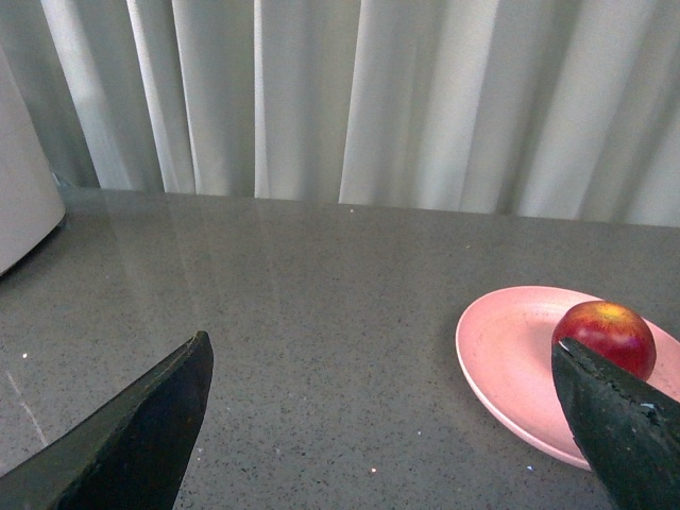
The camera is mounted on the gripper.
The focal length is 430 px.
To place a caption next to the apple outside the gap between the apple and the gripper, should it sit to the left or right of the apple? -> right
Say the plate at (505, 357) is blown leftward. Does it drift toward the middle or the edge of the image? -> the middle
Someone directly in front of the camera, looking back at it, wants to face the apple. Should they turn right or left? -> left
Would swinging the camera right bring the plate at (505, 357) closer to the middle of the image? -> yes
